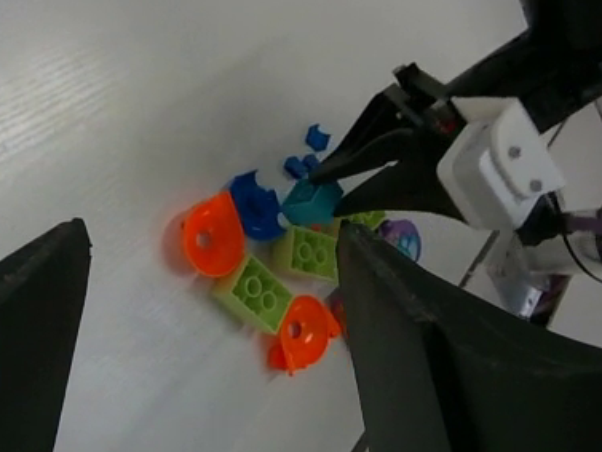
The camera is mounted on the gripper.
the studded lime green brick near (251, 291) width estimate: 3.7 cm.
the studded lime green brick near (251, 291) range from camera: 41.1 cm.
